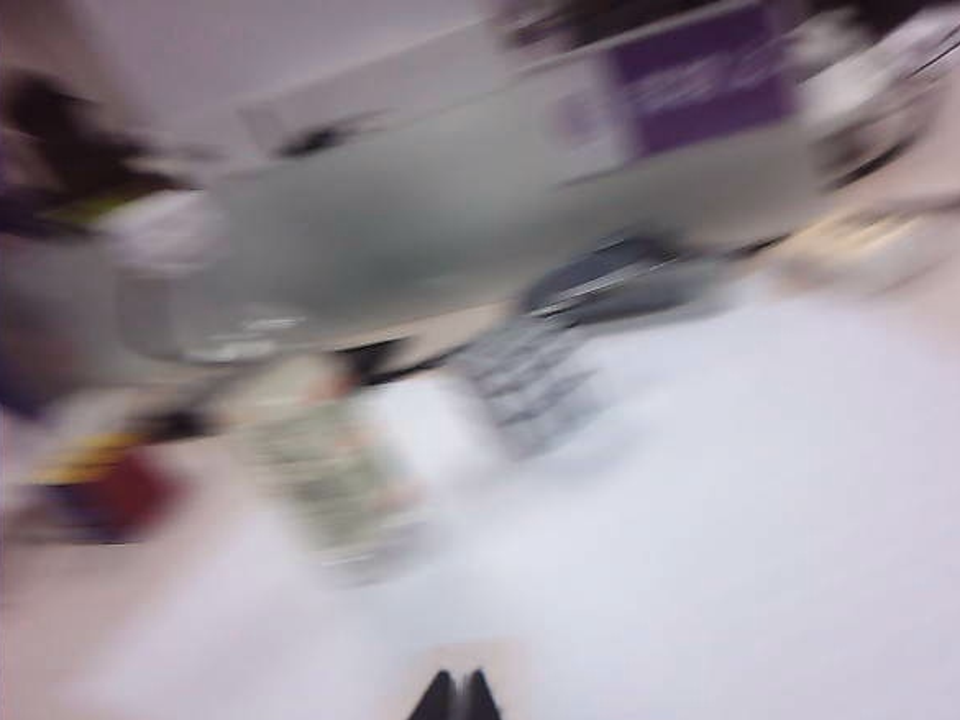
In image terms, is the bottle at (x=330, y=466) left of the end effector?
Yes.
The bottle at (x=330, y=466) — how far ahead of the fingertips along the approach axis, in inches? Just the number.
8.6
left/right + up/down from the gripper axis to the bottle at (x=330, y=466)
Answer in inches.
left: 3.5 and down: 5.3
